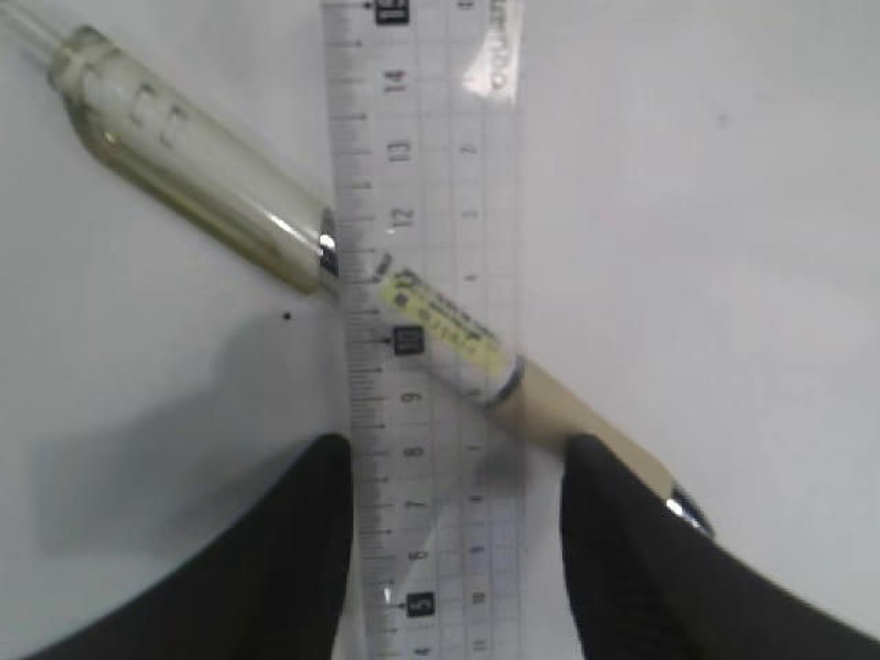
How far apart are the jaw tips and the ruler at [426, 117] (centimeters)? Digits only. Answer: 6.4
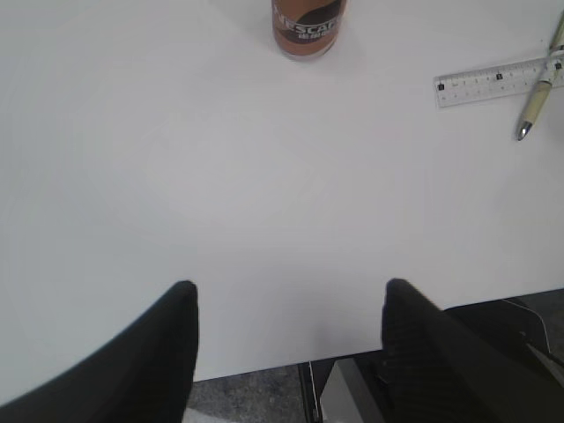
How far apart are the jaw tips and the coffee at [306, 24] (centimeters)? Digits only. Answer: 25.8
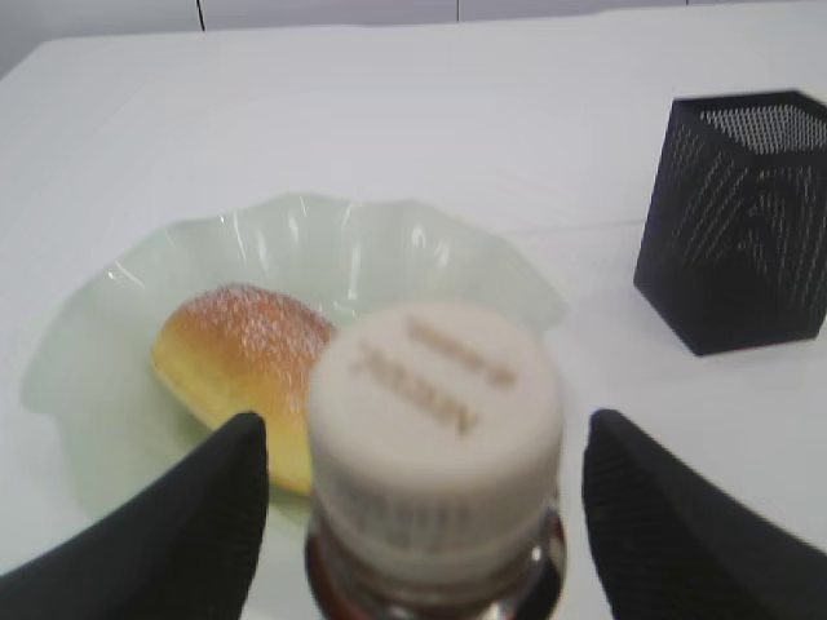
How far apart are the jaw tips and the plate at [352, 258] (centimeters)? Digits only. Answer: 25.0
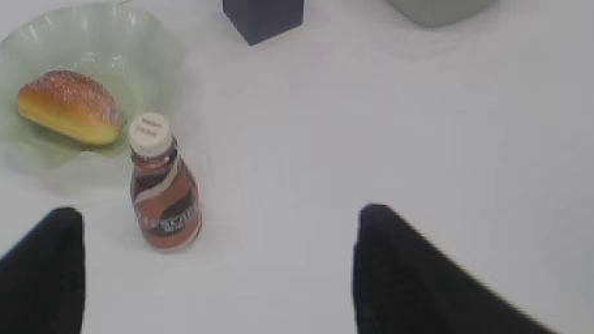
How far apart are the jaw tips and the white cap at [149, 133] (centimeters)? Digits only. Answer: 35.5
